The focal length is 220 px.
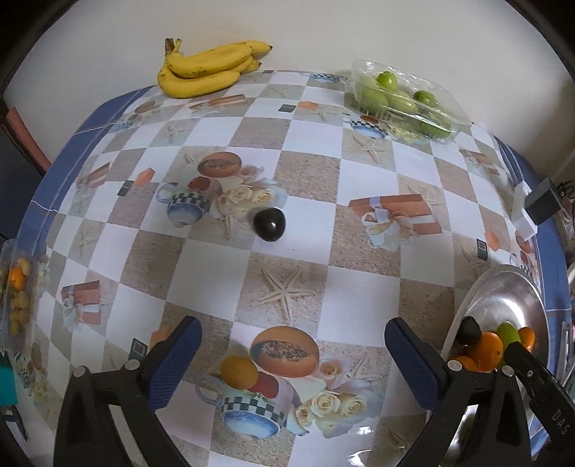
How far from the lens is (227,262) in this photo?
184 millimetres

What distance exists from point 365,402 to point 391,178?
22.1cm

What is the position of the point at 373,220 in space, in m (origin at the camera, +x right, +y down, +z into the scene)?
(0.077, -0.030, 0.197)

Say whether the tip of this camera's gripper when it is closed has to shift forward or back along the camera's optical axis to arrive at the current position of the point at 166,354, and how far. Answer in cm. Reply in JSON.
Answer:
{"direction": "back", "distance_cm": 6.0}

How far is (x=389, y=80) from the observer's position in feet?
0.830

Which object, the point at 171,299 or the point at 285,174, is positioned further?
the point at 285,174

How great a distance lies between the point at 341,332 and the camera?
0.163 m

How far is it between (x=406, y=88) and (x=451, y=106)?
8.6 centimetres

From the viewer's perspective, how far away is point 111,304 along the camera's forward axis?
16.5 centimetres

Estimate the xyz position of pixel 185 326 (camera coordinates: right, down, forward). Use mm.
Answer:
(-50, 34, 91)

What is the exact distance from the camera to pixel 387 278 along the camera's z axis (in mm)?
177

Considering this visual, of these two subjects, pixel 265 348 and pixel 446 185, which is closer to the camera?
pixel 265 348

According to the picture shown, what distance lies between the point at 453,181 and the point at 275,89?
302 millimetres

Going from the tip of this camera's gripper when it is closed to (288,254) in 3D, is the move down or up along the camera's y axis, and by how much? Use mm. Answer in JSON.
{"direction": "up", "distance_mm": 33}

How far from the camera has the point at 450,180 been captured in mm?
221

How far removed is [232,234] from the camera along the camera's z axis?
0.193m

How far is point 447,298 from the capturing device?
16.9 cm

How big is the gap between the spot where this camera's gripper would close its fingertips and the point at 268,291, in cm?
4.8

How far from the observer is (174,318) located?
0.165 meters

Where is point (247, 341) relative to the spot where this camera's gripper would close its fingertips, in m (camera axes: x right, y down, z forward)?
(-0.034, 0.034, 0.029)

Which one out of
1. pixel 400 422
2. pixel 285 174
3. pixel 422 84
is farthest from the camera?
pixel 422 84

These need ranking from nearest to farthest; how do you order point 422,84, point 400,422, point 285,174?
point 400,422 < point 285,174 < point 422,84

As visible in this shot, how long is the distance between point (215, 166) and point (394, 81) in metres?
0.318

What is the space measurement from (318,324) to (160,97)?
49.3cm

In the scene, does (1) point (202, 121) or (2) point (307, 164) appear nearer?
(2) point (307, 164)

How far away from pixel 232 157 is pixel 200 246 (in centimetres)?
10.9

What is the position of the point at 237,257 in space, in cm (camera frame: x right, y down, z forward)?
(-4.6, 0.4, 18.5)
